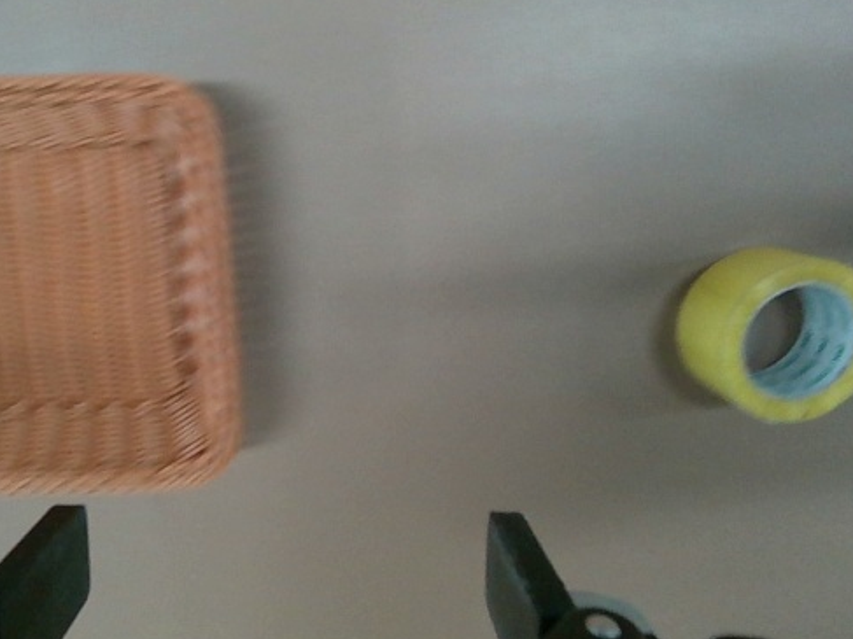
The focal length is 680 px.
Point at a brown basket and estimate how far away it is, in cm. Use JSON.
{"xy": [0, 265], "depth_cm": 44.3}
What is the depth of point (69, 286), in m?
0.450
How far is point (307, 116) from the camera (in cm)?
43.5
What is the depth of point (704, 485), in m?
0.508
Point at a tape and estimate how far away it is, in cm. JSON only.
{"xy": [829, 361], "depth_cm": 44.4}
